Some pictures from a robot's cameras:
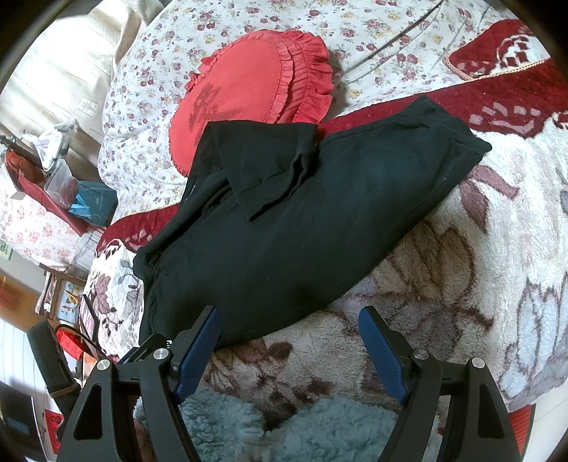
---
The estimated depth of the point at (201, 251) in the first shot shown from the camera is 29.2 centimetres.
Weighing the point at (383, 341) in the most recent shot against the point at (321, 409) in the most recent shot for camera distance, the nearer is the point at (383, 341) in the most recent shot.
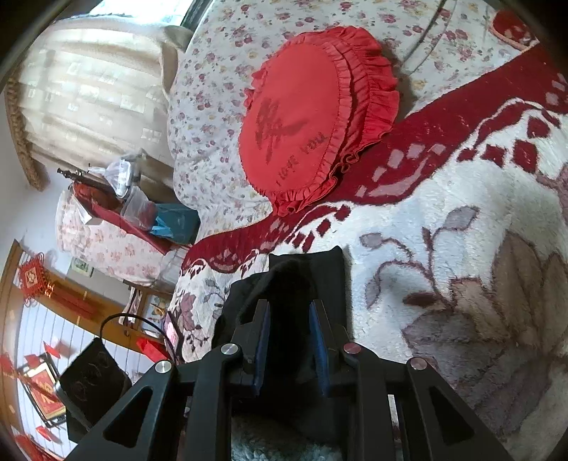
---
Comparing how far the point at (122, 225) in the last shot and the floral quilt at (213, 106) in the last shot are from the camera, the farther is the point at (122, 225) in the last shot.
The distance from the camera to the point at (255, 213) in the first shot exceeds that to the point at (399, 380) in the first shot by 18.5 centimetres.
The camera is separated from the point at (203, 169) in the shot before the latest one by 37.3 centimetres.
